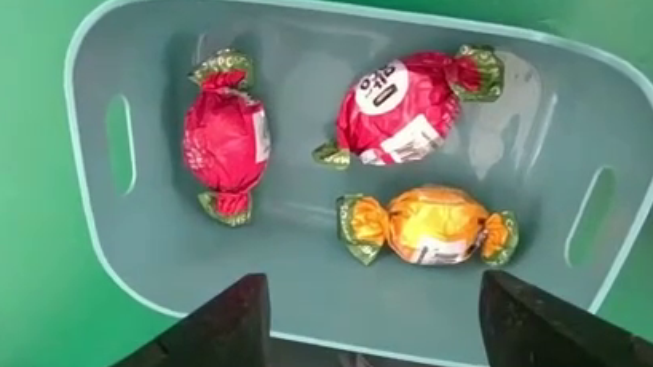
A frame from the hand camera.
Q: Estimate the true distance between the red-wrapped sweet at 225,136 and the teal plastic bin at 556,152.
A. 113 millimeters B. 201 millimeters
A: A
